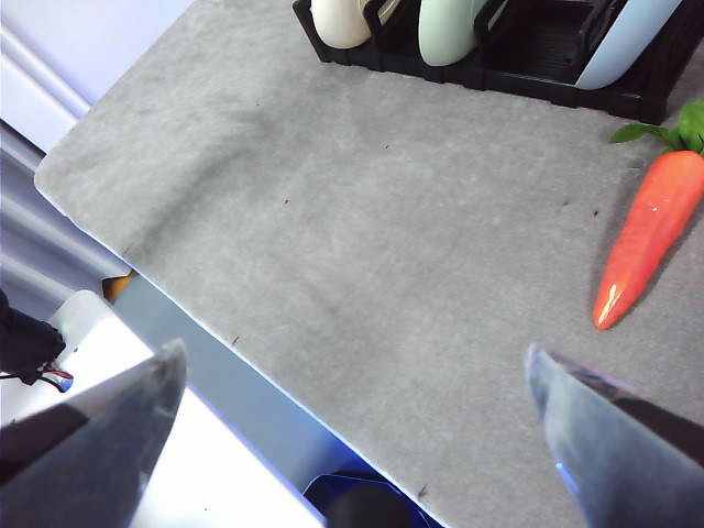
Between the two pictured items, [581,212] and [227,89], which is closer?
[581,212]

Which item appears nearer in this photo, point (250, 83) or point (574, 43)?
point (574, 43)

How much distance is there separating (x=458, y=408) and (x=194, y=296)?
292 millimetres

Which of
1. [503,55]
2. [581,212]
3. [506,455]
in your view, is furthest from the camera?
[503,55]

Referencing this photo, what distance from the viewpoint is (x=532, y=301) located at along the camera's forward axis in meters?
0.376

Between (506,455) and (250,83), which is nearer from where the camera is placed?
(506,455)

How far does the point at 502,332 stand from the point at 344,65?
0.398 metres

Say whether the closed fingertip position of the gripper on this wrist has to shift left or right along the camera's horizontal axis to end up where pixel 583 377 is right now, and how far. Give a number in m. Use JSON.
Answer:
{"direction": "right", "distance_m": 0.050}

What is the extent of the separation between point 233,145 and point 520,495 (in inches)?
19.25

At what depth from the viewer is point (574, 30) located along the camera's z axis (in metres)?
0.487

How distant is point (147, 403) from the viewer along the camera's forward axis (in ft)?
0.356

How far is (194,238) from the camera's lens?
1.815 ft

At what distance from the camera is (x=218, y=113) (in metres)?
0.660

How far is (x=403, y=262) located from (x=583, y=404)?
0.329 metres

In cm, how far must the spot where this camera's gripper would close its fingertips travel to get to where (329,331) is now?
29.8

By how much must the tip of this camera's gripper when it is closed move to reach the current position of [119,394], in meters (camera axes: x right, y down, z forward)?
(-0.048, 0.000, -0.035)

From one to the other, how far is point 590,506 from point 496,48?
0.491 meters

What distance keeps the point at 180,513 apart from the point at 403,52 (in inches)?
19.59

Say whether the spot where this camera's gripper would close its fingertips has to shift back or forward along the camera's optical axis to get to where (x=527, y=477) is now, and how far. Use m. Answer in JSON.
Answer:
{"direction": "forward", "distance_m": 0.187}

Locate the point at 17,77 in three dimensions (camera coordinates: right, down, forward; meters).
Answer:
(-0.858, -0.462, 1.236)

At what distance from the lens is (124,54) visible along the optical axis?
53.09 inches

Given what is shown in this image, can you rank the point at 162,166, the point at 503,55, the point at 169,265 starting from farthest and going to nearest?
the point at 162,166, the point at 169,265, the point at 503,55

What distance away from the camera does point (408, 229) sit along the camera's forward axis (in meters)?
0.449

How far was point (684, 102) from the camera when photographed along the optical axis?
41.1cm

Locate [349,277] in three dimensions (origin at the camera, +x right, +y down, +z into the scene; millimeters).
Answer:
(-10, 14, 449)

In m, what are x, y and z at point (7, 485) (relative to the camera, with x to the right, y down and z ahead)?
(-0.051, 0.032, 0.071)

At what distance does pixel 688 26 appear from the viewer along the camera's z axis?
0.375m
